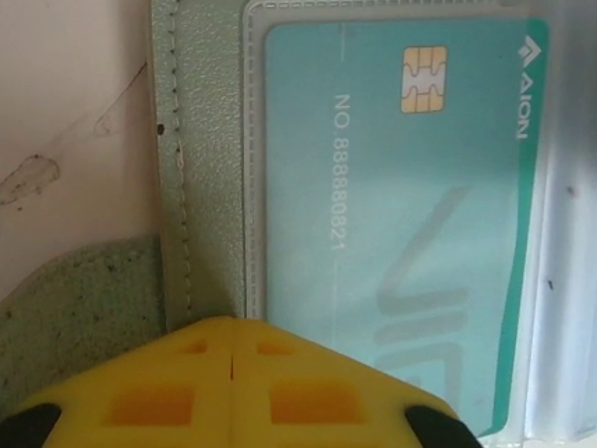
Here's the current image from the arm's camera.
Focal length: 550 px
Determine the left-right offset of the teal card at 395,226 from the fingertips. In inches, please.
1.1 inches to the right
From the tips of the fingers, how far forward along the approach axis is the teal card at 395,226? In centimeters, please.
1.1 centimeters
